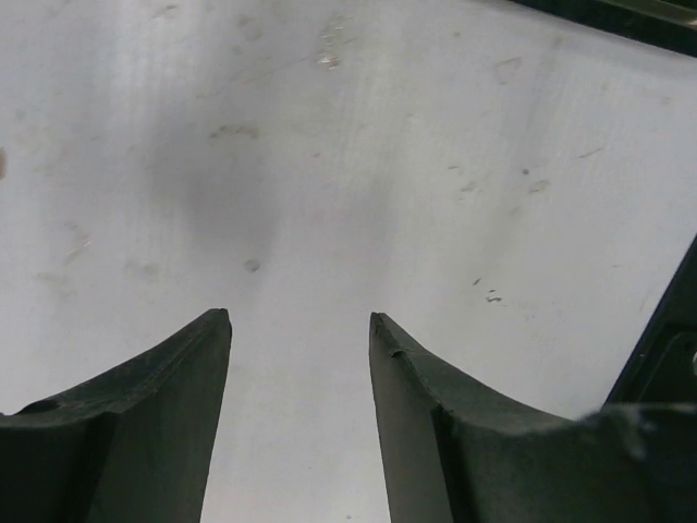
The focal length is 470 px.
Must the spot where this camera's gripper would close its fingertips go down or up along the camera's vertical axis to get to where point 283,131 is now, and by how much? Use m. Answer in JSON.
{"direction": "up", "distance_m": 0.074}

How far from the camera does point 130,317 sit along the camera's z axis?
0.214 m

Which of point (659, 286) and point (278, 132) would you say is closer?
point (278, 132)

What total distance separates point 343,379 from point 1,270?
0.172 m

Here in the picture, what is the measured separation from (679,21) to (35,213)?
28.8 centimetres

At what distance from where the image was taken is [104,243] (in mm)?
199

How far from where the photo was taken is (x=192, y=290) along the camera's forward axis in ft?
0.711

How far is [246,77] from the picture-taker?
0.188m

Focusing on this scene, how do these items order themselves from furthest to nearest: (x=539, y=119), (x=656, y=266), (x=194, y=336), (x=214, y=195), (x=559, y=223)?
(x=656, y=266), (x=559, y=223), (x=539, y=119), (x=214, y=195), (x=194, y=336)

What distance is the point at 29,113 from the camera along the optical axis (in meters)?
0.173

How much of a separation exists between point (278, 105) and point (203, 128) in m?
0.032

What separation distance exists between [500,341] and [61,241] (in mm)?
230

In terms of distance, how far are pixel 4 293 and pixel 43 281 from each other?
0.68 inches

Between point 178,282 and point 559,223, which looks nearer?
point 178,282

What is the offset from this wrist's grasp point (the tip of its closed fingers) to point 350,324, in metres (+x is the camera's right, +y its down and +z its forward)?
(0.017, 0.014, 0.096)

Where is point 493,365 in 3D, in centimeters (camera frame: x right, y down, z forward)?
(8.4, 6.0, 27.8)

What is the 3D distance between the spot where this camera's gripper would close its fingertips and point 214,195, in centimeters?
8.4

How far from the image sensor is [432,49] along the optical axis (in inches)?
7.93

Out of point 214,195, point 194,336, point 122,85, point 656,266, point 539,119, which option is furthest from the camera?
point 656,266

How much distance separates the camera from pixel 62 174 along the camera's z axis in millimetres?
184

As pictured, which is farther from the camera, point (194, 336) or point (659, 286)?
point (659, 286)

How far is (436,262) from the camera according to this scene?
242 mm

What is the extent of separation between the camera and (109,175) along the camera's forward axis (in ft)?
0.619

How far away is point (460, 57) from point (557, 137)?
0.210ft

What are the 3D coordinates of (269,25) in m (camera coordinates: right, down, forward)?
(-0.031, -0.092, 0.183)

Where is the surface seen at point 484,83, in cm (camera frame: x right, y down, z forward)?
(5.9, -7.8, 21.2)

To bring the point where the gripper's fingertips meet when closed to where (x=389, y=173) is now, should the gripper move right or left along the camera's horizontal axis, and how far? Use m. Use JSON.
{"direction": "right", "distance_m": 0.034}
